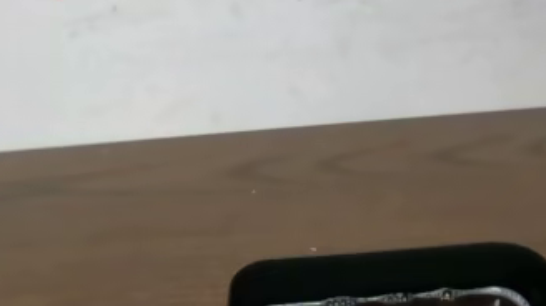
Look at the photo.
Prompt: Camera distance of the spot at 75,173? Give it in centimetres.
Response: Roughly 55 centimetres from the viewpoint.

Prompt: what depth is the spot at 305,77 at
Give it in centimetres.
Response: Roughly 58 centimetres from the viewpoint.

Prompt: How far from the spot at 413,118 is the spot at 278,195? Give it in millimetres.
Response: The distance is about 209 millimetres.

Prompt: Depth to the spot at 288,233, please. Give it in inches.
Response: Around 17 inches.

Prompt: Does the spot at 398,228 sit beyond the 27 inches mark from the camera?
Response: No

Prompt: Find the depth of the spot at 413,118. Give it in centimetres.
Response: 60 centimetres or so.

